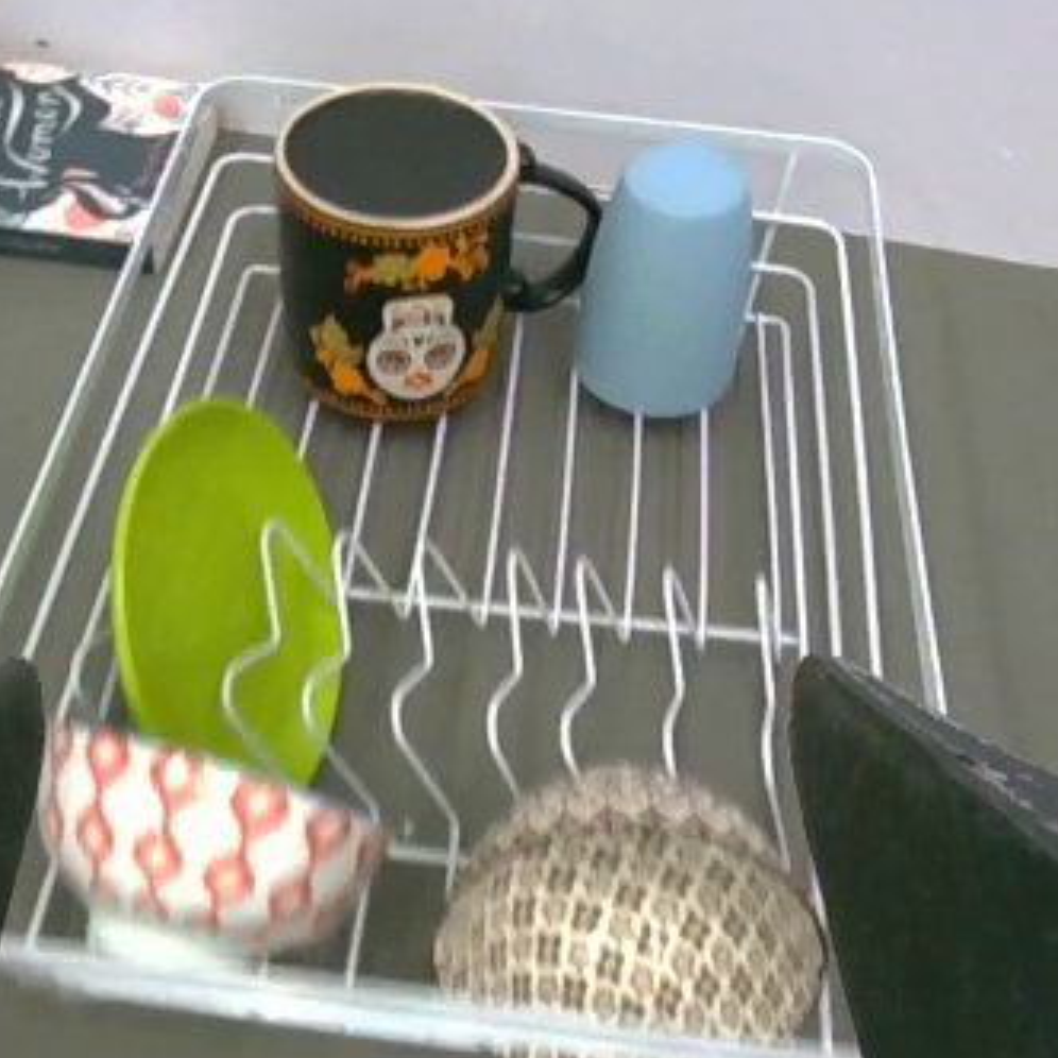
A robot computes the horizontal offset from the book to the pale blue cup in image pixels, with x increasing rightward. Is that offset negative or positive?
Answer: positive
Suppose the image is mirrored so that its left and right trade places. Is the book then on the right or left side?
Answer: right
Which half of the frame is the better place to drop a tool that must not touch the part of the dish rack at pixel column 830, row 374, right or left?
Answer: left
